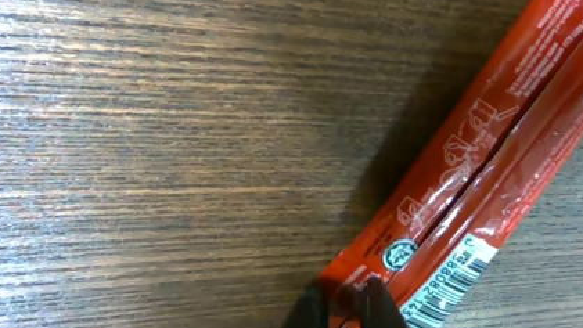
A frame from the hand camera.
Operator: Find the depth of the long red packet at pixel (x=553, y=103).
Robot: 81 mm
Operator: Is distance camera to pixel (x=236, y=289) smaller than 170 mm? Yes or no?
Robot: yes
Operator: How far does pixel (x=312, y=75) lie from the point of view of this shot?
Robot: 84 mm
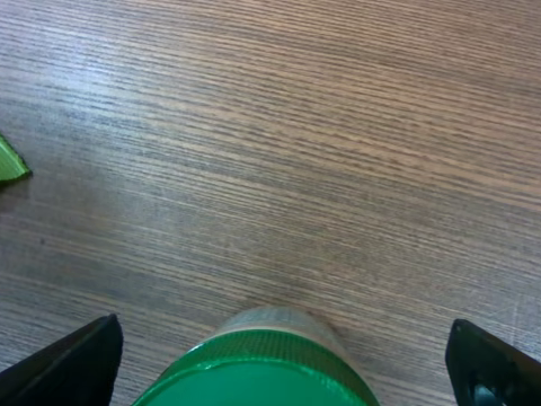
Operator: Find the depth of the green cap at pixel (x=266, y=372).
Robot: 71 mm
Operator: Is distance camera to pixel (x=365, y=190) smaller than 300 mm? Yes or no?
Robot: yes
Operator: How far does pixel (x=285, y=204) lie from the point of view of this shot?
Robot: 161 mm
